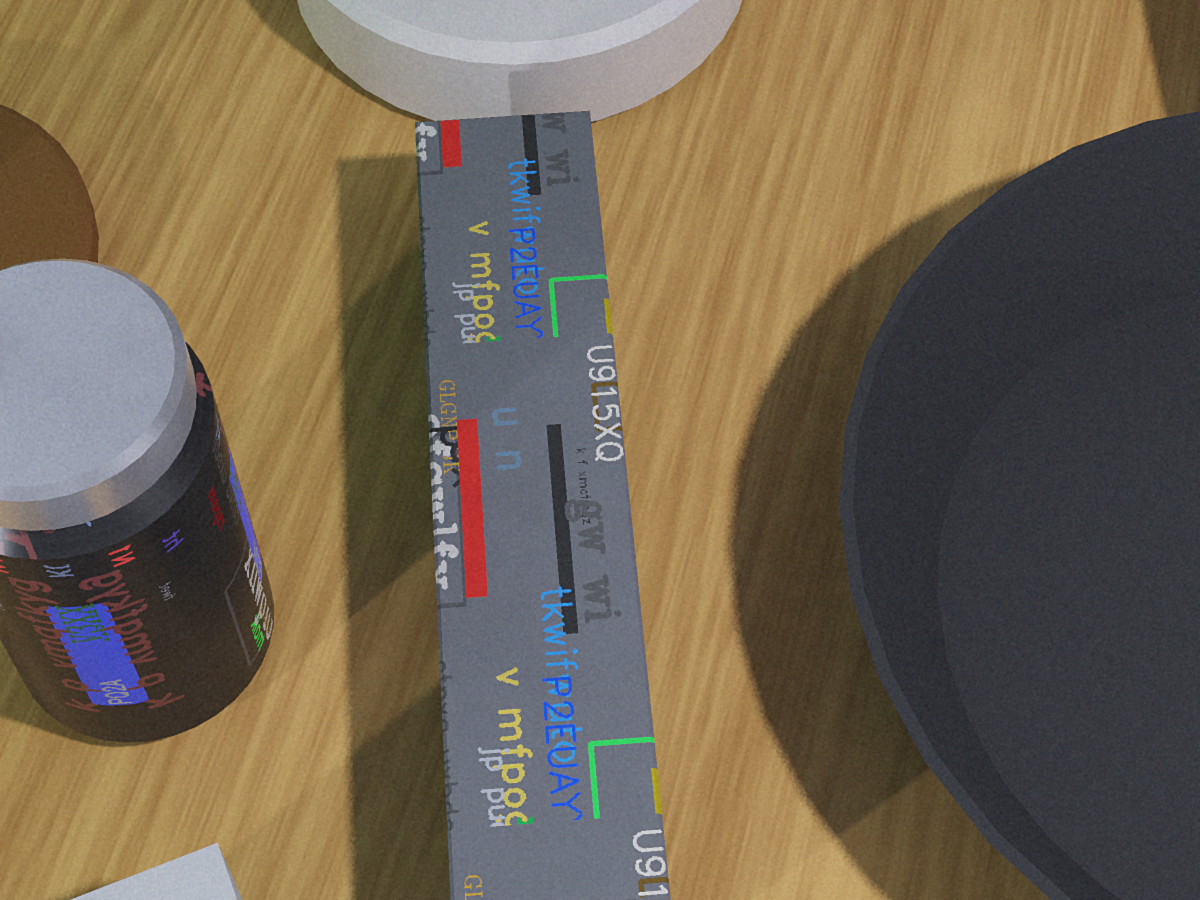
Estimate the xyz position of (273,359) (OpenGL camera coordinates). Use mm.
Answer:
(-84, 23, -541)

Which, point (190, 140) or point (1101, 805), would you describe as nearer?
point (1101, 805)

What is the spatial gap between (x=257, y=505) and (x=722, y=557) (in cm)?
11.5

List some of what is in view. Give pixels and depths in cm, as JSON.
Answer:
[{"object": "jar", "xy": [119, 511], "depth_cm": 40.6}]

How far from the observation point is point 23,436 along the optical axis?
1.299ft

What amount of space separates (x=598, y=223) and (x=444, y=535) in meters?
0.093

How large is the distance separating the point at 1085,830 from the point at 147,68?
32.8 centimetres

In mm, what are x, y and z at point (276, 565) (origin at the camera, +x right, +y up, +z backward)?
(-78, -28, -510)

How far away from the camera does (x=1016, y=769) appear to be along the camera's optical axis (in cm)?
47.7

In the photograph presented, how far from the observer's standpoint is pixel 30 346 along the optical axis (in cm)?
40.7

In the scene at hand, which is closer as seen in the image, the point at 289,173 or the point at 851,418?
the point at 851,418

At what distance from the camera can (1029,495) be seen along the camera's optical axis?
0.515 m

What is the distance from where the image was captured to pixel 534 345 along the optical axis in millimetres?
495

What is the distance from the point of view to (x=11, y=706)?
491mm

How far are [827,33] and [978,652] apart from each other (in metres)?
0.198

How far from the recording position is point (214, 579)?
44.4 cm

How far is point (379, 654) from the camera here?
1.632 ft

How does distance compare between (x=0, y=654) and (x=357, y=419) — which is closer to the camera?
(x=0, y=654)
